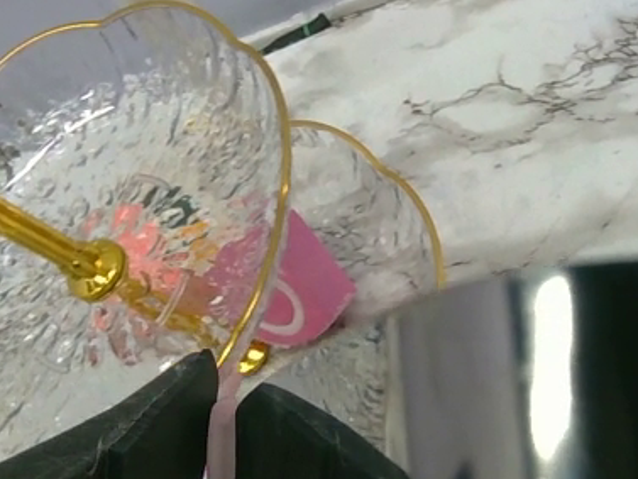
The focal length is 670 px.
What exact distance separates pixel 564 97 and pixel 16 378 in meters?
0.282

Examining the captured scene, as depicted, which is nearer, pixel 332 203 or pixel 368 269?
pixel 368 269

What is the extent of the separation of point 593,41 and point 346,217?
6.22 inches

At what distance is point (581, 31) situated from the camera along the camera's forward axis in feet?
1.132

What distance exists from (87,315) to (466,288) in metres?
0.161

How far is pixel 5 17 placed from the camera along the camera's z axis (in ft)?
1.487

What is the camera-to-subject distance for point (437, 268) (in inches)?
12.63

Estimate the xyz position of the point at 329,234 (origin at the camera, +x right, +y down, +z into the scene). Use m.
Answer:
(0.006, -0.002, 0.359)

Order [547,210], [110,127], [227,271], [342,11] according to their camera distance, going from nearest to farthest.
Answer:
[227,271]
[110,127]
[547,210]
[342,11]

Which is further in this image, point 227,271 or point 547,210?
point 547,210

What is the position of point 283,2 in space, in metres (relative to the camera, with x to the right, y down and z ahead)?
(-0.022, -0.156, 0.453)

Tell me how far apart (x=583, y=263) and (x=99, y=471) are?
242 mm

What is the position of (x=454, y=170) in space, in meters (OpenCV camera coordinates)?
(0.071, -0.036, 0.344)

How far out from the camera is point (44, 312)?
10.70 inches

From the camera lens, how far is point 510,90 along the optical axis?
0.349 metres

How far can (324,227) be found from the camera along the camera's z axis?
1.192ft

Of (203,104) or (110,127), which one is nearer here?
(203,104)

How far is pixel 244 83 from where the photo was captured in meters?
0.244

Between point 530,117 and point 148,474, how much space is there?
0.937ft

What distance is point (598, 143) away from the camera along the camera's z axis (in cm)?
31.3

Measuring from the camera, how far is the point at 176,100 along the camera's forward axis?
0.277 m

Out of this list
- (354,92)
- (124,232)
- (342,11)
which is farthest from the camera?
(342,11)

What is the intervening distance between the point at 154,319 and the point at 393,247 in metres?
0.135
